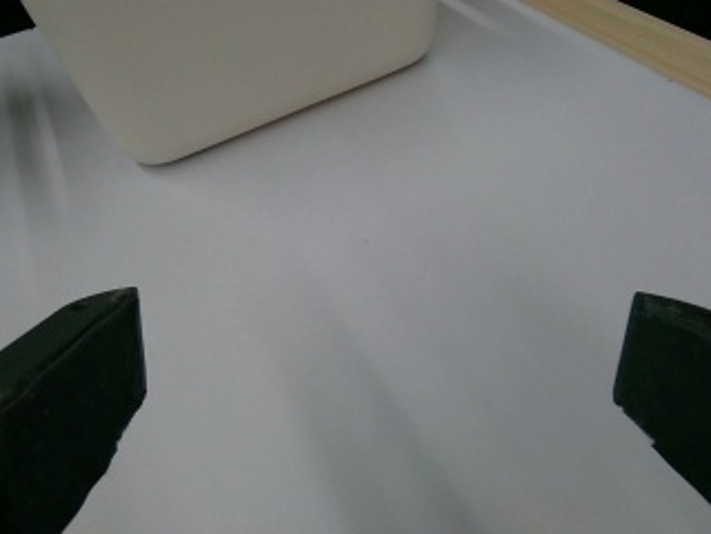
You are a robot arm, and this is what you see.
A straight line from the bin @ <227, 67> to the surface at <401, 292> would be 7 inches long.
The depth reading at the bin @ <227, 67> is 11 inches.
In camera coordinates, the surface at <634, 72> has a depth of 14 inches.
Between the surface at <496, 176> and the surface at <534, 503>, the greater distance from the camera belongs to the surface at <496, 176>.
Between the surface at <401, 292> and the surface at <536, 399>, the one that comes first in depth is the surface at <536, 399>.
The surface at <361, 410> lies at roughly 8 inches from the camera.
